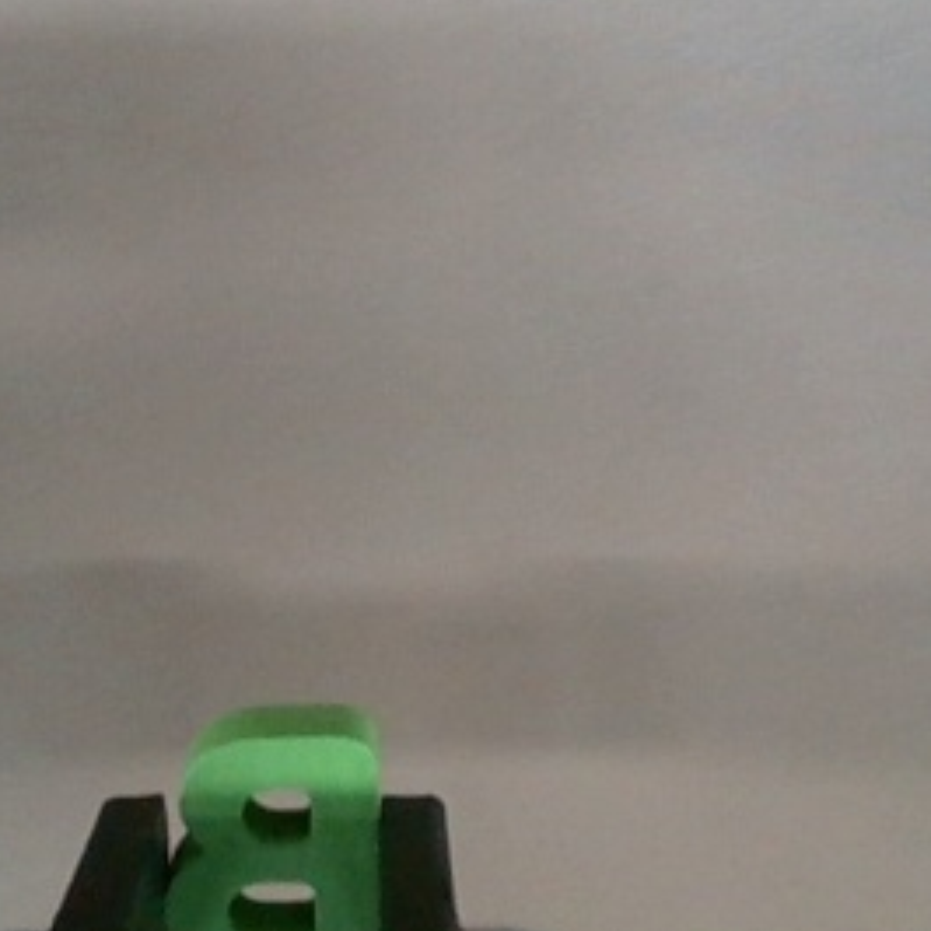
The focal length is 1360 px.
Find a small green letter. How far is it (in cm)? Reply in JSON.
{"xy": [271, 820], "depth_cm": 14.7}
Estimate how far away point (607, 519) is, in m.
0.210
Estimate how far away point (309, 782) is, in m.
0.143
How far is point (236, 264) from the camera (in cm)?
19.9
